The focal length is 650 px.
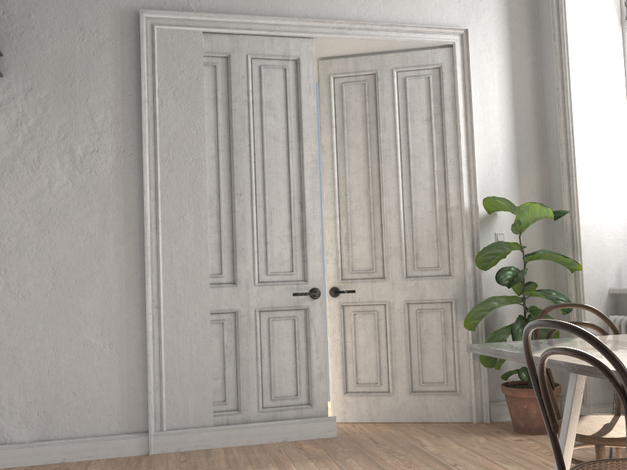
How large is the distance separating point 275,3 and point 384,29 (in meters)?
0.81

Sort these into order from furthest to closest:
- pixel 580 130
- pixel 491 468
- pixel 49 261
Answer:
pixel 580 130
pixel 49 261
pixel 491 468

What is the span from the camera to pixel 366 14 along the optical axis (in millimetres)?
4757

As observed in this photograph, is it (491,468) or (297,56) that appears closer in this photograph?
(491,468)

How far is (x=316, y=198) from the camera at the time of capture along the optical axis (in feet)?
15.0

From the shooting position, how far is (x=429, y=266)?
4.83m

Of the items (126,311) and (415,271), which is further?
(415,271)

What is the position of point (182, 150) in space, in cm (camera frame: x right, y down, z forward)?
(-88, -57, 439)

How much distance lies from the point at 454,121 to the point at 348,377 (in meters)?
2.09

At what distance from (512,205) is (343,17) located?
1.81m

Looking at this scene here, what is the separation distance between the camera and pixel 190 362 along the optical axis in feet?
14.1

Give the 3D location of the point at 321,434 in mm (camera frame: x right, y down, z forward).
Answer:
(52, 1363, 4395)

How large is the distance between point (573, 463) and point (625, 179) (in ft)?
9.48

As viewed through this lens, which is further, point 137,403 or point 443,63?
point 443,63

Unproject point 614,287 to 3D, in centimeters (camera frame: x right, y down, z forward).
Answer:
(212, 37, 452)

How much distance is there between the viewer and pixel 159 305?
168 inches

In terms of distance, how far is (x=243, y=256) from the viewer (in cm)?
444

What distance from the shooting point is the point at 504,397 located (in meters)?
4.73

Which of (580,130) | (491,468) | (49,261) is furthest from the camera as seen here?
(580,130)

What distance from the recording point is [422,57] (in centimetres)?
494

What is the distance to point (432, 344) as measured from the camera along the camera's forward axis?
15.7 feet

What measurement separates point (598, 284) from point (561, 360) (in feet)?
9.57

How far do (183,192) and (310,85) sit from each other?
3.90 ft
